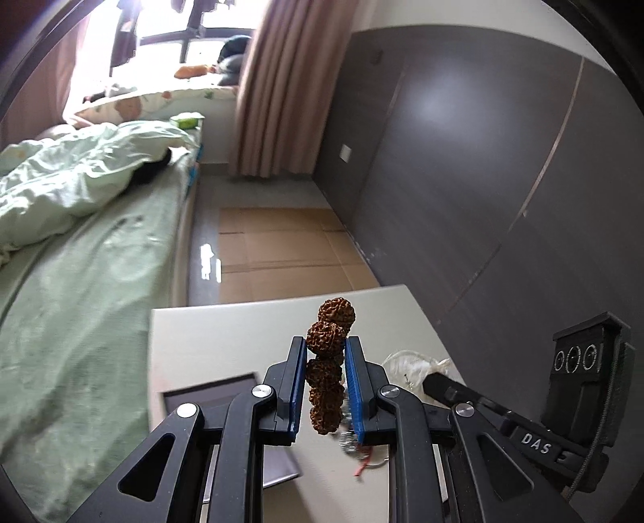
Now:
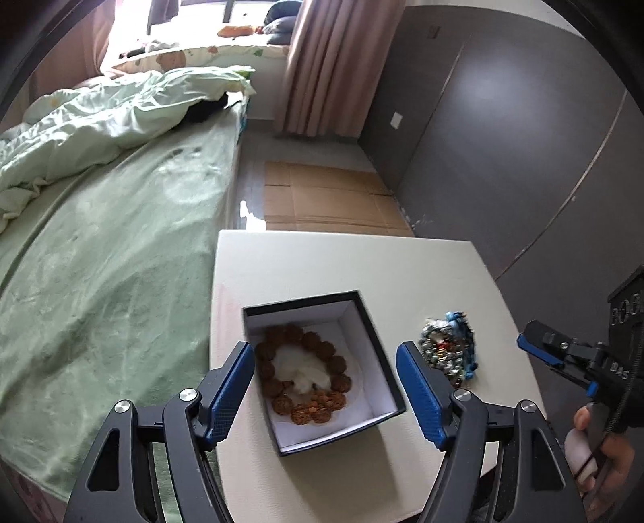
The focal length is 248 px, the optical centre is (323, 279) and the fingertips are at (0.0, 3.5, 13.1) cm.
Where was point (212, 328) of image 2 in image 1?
[150, 403]
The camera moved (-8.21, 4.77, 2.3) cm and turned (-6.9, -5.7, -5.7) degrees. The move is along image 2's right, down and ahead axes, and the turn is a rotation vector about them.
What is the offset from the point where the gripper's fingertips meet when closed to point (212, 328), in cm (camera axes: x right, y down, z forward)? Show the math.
Same point in image 1: (150, 403)
Lens distortion: too large to triangulate
Estimated depth ≈ 22.4 cm
Right of the camera ≈ -11.0 cm
Down from the camera ≈ 4.8 cm
From the fingertips = (right, down, depth) − fingertips = (-11.0, 4.8, 22.4) − (0.0, 3.5, 13.1) = (-11.0, 1.3, 9.3) cm
Between the fingers? no
